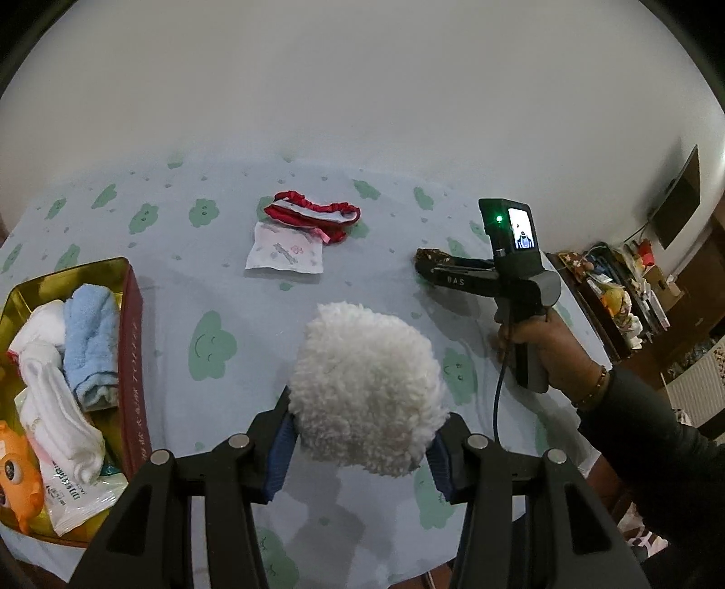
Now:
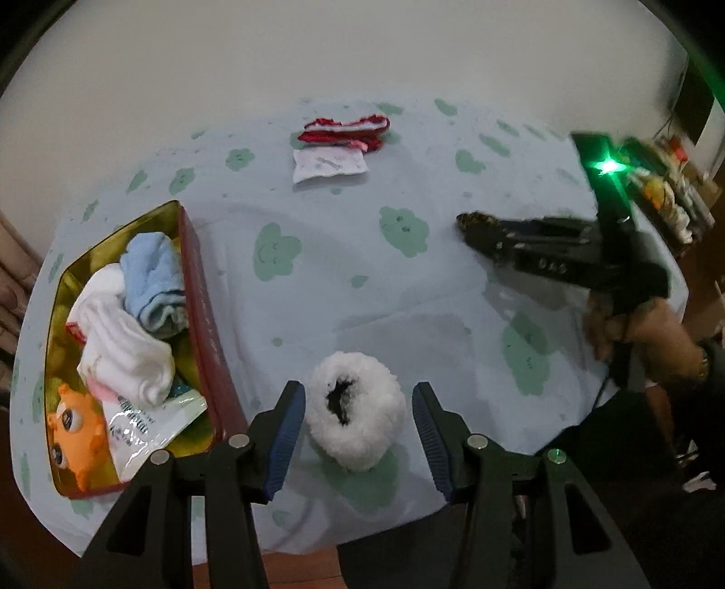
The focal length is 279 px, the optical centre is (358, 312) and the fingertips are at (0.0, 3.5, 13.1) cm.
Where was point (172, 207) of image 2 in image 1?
[121, 263]
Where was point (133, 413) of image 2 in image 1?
[67, 482]
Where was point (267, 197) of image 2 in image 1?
[218, 274]
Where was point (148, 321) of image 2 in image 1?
[83, 398]
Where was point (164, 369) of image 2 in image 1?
[96, 453]
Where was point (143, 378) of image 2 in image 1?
[78, 460]
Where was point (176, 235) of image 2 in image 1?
[121, 292]
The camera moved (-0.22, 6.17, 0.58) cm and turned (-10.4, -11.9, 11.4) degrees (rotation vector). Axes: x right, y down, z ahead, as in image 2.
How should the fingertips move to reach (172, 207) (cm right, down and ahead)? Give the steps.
Same point in image 1: (121, 263)
Lens distortion: too large to triangulate
Estimated depth ≈ 21.0 cm
Right of the camera ≈ -17.9 cm
Down from the camera ≈ -10.1 cm
Offset = (right, down, depth) - fingertips = (-17.9, -10.1, 21.0) - (0.0, 3.5, 13.1) = (-17.9, -13.6, 7.9) cm
Would the fingertips close on that exact spot? no
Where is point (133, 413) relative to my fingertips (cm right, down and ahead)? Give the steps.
Same point in image 1: (67, 482)
Lens distortion: too large to triangulate
Estimated depth ≈ 12.5 cm
Right of the camera ≈ -14.3 cm
Down from the camera ≈ 6.4 cm
Offset = (right, down, depth) - fingertips = (-14.3, 6.4, 12.5) - (0.0, 3.5, 13.1) = (-14.3, 2.9, -0.6) cm
Would the fingertips close on that exact spot? no
